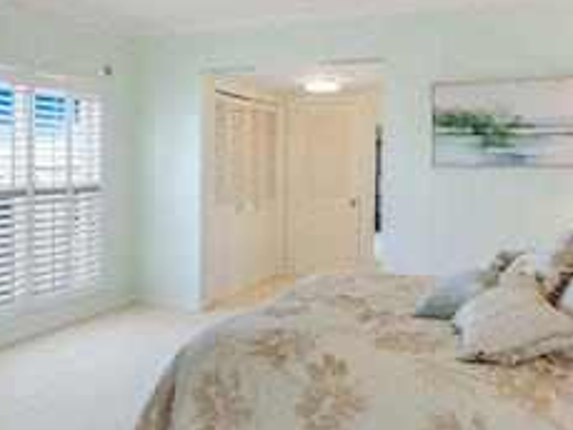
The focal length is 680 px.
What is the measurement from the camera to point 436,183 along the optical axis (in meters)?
5.12

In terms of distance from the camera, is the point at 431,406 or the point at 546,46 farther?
the point at 546,46

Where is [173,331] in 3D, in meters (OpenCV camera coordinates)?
(-0.88, 0.87, 5.16)

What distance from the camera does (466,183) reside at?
505cm

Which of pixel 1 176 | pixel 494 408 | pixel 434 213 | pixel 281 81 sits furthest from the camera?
pixel 281 81

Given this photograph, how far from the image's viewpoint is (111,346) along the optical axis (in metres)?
4.67

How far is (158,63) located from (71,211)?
1.59 m

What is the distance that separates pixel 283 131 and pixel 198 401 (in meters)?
5.81

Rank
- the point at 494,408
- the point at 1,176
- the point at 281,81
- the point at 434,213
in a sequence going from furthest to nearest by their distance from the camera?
1. the point at 281,81
2. the point at 434,213
3. the point at 1,176
4. the point at 494,408

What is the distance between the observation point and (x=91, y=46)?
526 centimetres

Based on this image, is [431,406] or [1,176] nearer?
[431,406]

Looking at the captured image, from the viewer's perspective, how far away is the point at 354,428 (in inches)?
87.2

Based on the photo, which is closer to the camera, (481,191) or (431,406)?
(431,406)

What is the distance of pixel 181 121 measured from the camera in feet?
19.0

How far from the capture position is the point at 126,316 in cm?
556

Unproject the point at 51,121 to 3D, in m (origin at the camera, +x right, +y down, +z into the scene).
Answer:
(-1.75, -0.70, 4.80)

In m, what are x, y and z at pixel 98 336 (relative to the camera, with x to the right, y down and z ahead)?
(-1.39, 0.88, 4.90)

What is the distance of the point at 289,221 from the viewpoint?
8.07 meters

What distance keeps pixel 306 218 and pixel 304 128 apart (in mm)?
1044

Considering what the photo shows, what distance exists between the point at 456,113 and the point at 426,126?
22 centimetres

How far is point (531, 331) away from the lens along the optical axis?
2236mm

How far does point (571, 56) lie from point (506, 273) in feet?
8.37

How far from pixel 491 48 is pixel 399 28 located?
654mm
